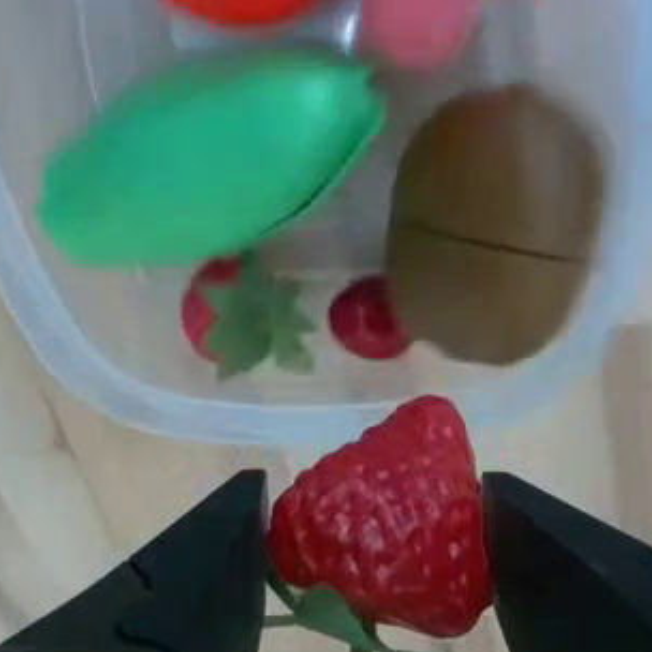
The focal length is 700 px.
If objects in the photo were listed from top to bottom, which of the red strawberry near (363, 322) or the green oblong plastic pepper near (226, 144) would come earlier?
the green oblong plastic pepper
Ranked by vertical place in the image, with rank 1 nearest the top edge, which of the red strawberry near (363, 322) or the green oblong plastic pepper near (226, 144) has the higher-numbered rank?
the red strawberry
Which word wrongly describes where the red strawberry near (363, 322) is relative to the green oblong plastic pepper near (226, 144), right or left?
left
